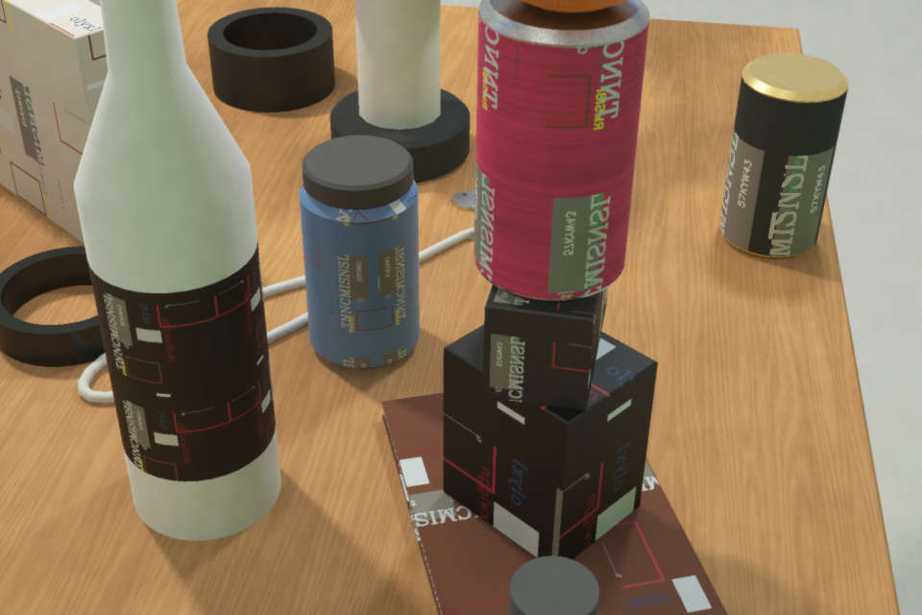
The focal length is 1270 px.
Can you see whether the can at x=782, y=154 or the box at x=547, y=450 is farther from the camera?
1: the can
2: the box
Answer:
1: the can
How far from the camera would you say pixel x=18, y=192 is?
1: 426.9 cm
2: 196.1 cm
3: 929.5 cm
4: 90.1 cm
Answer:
4: 90.1 cm
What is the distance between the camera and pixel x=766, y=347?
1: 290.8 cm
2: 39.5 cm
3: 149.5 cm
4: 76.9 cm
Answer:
4: 76.9 cm
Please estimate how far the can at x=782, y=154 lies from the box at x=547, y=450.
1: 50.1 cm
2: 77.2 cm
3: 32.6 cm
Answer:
3: 32.6 cm
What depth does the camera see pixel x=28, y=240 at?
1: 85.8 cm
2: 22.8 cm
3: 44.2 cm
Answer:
1: 85.8 cm
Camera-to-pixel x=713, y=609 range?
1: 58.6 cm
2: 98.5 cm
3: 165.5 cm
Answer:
1: 58.6 cm
